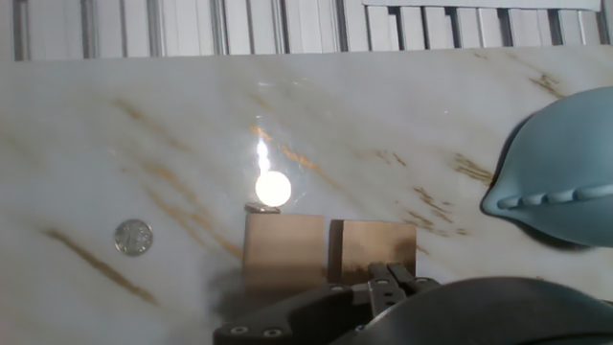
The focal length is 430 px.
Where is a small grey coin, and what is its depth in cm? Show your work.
Location: (132, 233)
Edges: (114, 238), (151, 238)
Apparent size = 151 - 114 = 37 px
Physical size ≈ 2.4 cm
Depth = focal length × physical size / apparent size = 430 × 2.4 / 37 = 27.9 cm
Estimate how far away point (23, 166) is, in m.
0.292
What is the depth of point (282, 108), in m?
0.320
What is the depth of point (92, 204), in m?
0.295
